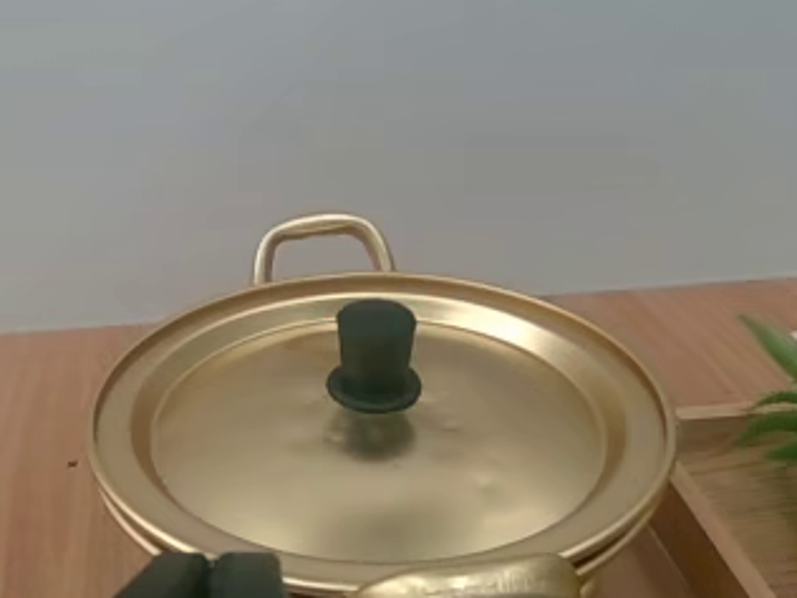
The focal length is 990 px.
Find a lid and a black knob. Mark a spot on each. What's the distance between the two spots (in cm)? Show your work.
Lid: at (450, 420), depth: about 27.8 cm
Black knob: at (372, 382), depth: about 28.0 cm
Offset across the image: about 2.4 cm
Depth offset = 28.0 - 27.8 = 0.2 cm
Distance = sqrt(offset across the image^2 + depth offset^2) = sqrt(2.4^2 + 0.2^2) = 2.4 cm
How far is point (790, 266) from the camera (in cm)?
52.9
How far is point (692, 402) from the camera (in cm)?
42.2
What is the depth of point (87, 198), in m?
0.462
